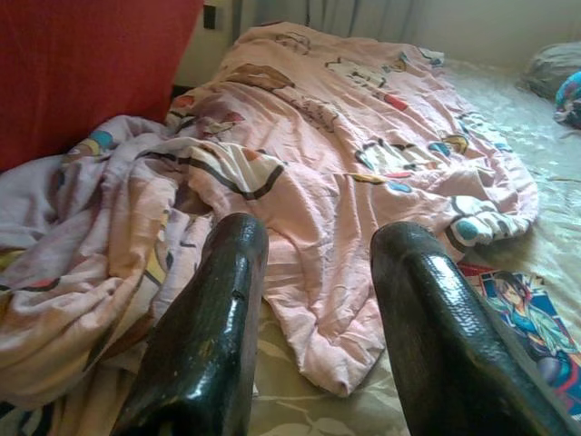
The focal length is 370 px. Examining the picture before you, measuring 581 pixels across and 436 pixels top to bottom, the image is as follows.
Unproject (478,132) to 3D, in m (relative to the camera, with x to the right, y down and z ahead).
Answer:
(0.470, -0.211, 0.901)

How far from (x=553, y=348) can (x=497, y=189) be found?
0.32 m

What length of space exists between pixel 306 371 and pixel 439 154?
585 millimetres

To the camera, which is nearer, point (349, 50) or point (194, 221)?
point (194, 221)

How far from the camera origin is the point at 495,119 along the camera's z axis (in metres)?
1.03

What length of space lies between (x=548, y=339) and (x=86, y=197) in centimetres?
56.4

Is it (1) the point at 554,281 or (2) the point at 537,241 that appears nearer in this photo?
(1) the point at 554,281

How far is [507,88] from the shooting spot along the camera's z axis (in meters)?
1.27

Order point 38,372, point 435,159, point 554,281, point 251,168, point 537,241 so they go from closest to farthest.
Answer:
point 38,372 → point 251,168 → point 554,281 → point 537,241 → point 435,159

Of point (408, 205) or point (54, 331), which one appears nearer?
point (54, 331)

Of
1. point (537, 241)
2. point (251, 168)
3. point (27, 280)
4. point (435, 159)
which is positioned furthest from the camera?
point (435, 159)

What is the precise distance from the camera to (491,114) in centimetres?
105.5

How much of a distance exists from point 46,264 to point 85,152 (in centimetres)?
19.3

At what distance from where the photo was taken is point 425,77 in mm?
1154

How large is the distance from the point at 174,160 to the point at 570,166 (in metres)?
0.93

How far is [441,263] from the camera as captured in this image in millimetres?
75

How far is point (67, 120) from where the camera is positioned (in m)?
0.45

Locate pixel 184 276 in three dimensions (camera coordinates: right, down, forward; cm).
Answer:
(-9.6, 5.4, 33.1)

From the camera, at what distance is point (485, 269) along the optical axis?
1.687ft

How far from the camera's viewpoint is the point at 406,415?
0.08m

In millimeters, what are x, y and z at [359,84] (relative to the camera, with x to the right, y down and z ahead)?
(192, -369, 1016)

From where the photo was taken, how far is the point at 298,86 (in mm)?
906

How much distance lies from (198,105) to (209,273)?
2.705 feet
